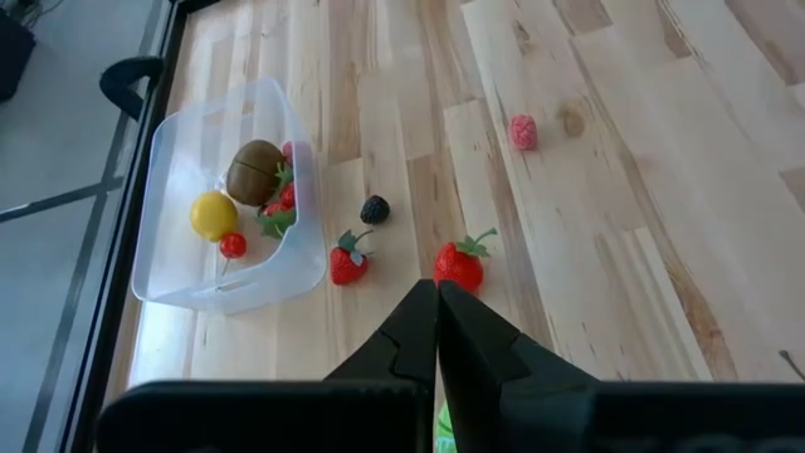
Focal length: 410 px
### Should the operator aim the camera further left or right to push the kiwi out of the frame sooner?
Right.

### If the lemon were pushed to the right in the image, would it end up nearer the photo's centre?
Yes.

